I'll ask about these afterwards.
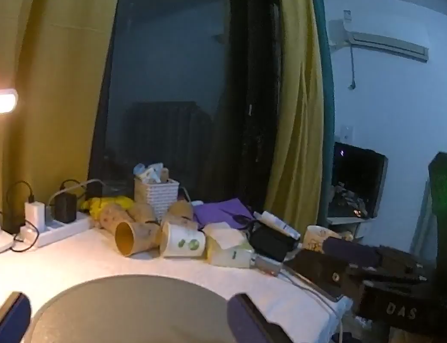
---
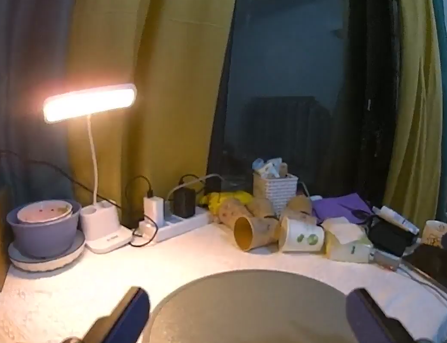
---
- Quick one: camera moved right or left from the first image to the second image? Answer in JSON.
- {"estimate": "left"}
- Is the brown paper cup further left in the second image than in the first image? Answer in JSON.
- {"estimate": "no"}
